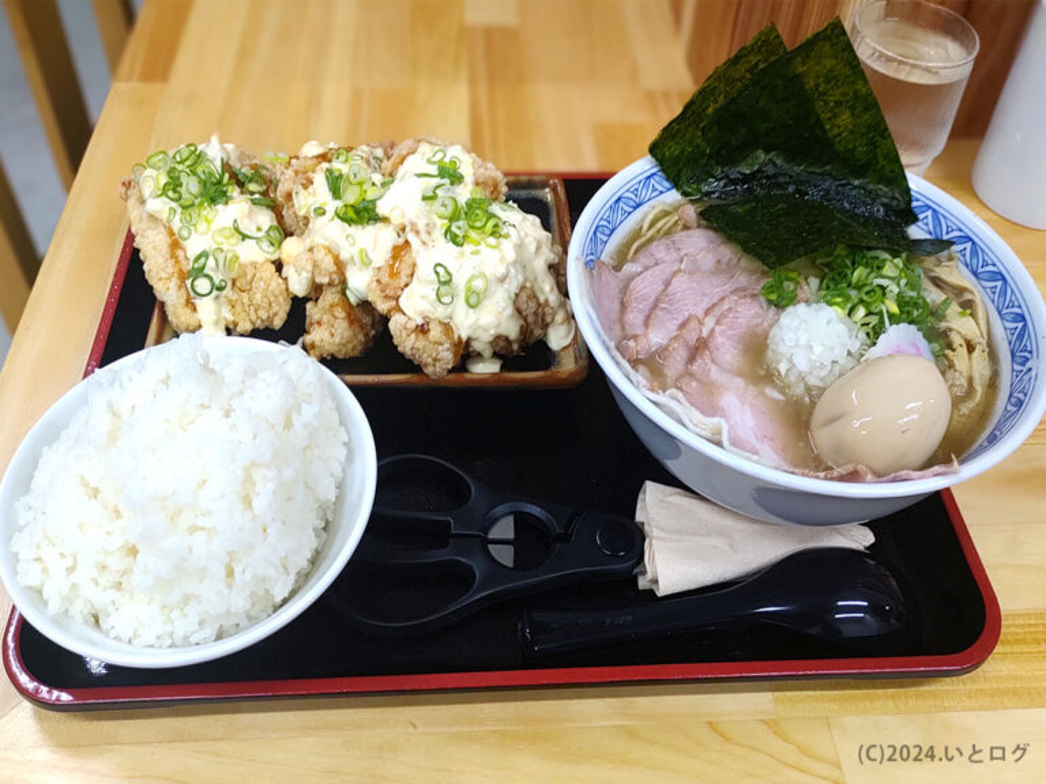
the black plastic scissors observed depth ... 20.8 inches
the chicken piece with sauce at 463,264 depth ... 23.4 inches
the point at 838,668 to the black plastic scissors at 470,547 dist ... 6.3 inches
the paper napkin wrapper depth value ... 21.2 inches
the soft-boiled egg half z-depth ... 19.8 inches
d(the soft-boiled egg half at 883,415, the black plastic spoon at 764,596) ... 3.5 inches
